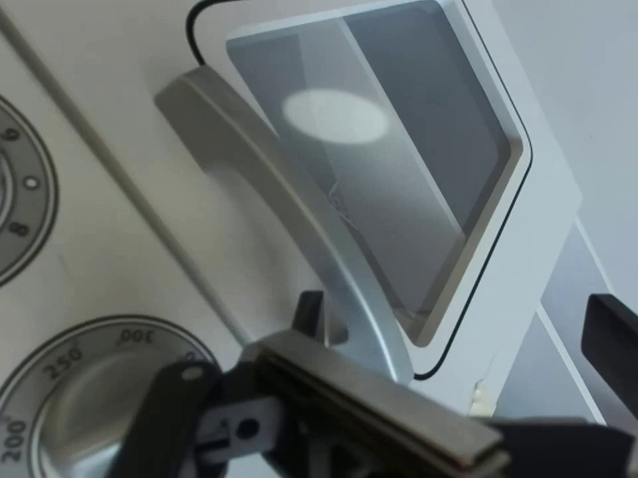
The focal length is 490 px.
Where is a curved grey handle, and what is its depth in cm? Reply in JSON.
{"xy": [226, 137], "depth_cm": 14.1}
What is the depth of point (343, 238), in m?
0.15
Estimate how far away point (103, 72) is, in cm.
14.0
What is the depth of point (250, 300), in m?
0.16
